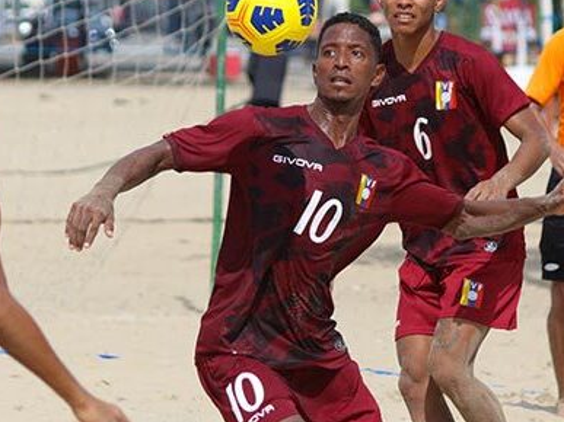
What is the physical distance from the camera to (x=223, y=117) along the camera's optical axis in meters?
9.94

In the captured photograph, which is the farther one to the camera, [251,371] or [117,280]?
[117,280]

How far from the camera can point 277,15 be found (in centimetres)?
1189

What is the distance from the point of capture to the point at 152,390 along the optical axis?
1648 cm

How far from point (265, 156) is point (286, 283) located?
35 cm

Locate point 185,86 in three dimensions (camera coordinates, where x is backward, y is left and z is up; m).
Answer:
(-50.27, 1.35, 1.75)

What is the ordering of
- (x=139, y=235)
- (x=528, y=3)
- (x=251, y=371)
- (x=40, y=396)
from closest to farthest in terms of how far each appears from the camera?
(x=251, y=371)
(x=40, y=396)
(x=139, y=235)
(x=528, y=3)

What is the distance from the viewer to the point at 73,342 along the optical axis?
18.8 m

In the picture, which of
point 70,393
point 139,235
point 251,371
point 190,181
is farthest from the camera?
point 190,181

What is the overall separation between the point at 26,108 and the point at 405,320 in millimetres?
37114

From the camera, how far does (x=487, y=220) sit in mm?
10195

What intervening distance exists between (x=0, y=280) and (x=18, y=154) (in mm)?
31296

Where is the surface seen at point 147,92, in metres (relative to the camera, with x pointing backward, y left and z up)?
(-56.14, 2.11, 1.87)

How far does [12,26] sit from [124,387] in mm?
47783

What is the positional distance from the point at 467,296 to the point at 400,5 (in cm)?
106

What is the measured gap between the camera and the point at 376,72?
10.3 metres

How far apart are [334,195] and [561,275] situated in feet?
19.4

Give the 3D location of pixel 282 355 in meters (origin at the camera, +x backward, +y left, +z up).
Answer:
(-9.86, 0.00, -0.40)

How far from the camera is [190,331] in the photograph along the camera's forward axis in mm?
19762

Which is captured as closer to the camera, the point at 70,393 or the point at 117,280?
the point at 70,393

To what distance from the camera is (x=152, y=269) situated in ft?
81.2

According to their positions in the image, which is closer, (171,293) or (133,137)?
(171,293)

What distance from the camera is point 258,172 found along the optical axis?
9845 mm
